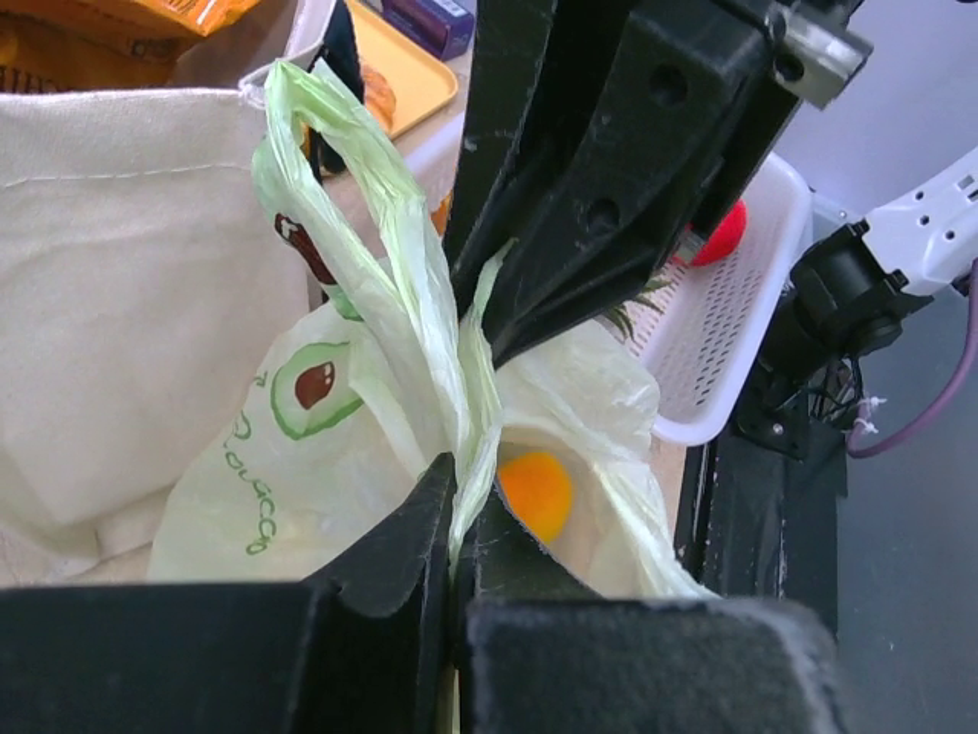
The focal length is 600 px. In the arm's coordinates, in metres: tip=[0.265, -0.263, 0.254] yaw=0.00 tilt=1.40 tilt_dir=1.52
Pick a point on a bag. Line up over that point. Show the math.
Bag: at (413, 363)
Where the gripper would land: (465, 470)
Error right in the picture ≈ -0.018 m
Error up in the picture ≈ 0.012 m
Picture right, in the arm's axes = (cos(yaw), sin(yaw)) = (cos(0.00), sin(0.00)) = (1.000, 0.000)
Picture up, in the arm's axes = (-sin(yaw), cos(yaw)) = (0.000, 1.000)
Move = error right * picture right + error up * picture up = -0.018 * (1.000, 0.000) + 0.012 * (0.000, 1.000) = (-0.018, 0.012) m
Target = tip + move = (0.265, -0.263) + (-0.018, 0.012) = (0.247, -0.251) m
Distance to move = sqrt((-0.018)^2 + 0.012^2) = 0.022 m
Already lined up (within 0.02 m)? 0.022 >= 0.02, so no
